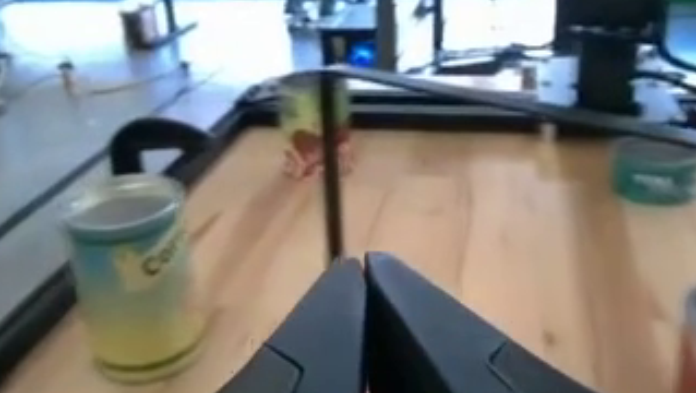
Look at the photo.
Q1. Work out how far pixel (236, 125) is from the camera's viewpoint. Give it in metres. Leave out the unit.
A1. 0.734

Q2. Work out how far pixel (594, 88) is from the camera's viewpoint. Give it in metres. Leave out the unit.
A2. 0.686

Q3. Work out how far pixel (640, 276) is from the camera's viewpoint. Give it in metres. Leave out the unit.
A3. 0.476

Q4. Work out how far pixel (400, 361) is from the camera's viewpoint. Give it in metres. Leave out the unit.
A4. 0.082

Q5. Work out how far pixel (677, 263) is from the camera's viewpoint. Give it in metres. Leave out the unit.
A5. 0.488

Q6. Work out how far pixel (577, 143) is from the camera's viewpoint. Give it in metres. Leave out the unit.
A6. 0.678

